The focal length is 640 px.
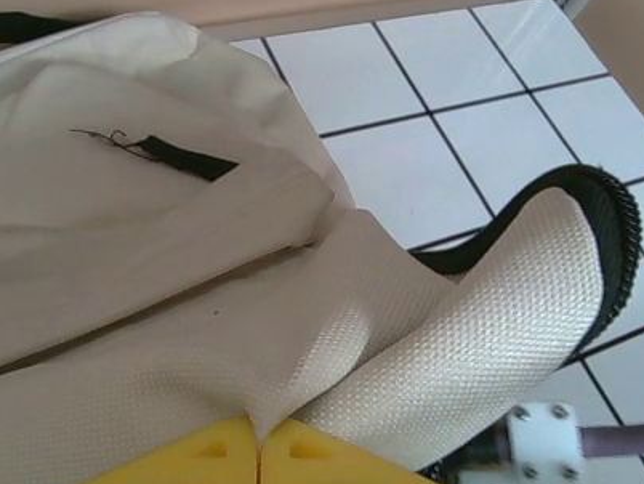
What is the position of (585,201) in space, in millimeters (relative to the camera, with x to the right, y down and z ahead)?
(41, -6, 103)

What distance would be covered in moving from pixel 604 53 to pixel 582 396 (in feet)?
1.19

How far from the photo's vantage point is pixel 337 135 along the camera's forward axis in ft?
1.49

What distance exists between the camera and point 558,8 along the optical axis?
1.967ft

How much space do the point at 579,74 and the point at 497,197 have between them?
0.566 feet

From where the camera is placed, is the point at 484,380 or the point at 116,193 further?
the point at 116,193

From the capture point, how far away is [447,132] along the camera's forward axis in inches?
19.08

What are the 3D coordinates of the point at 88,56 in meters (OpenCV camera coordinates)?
(-0.141, -0.112, 0.367)

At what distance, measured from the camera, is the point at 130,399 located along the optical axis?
10.5cm

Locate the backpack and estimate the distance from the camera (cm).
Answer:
(63, 247), 31.3 cm

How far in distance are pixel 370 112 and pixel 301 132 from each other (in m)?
0.08

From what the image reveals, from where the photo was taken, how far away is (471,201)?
0.46 meters

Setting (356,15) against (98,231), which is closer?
(98,231)

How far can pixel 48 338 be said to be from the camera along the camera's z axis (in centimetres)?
27.2

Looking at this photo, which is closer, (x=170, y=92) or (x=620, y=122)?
(x=170, y=92)

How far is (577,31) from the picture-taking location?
0.59 meters

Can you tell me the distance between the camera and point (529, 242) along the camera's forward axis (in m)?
0.10

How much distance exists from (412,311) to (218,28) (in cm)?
41.8
